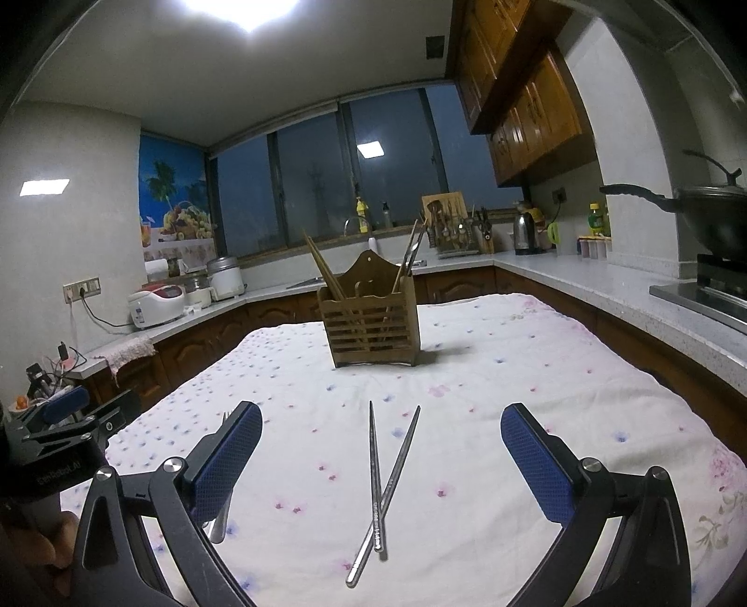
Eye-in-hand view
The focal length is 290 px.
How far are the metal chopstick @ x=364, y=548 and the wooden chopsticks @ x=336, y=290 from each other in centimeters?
Around 41.3 cm

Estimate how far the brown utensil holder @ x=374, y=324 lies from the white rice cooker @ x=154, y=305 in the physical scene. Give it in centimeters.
Around 134.3 cm

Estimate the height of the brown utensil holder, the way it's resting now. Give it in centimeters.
Around 15.5 cm

